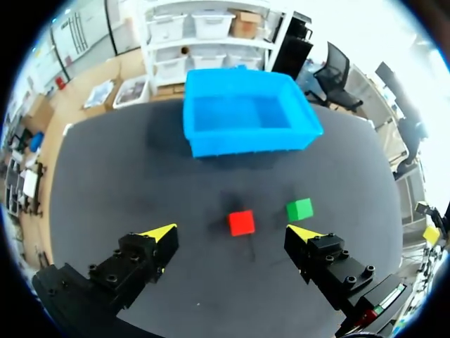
depth of the box at (246, 118)
Use mm.

290 mm

depth of the red cube at (240, 222)
Use mm.

188 mm

depth of the green cube at (300, 208)
Use mm.

208 mm

How wide is the red cube at (240, 222), for grasping purposes? Use mm.

34 mm

how far the box at (246, 118) from the green cube at (300, 208)
Use mm.

200 mm

